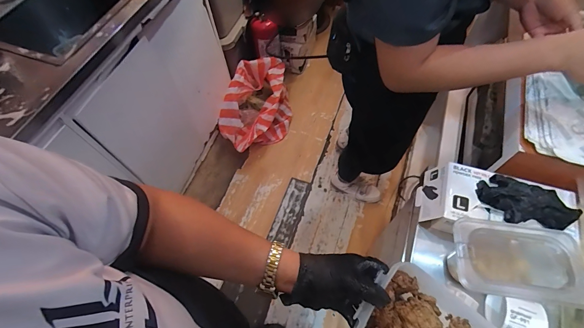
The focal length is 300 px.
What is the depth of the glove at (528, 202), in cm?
48.0
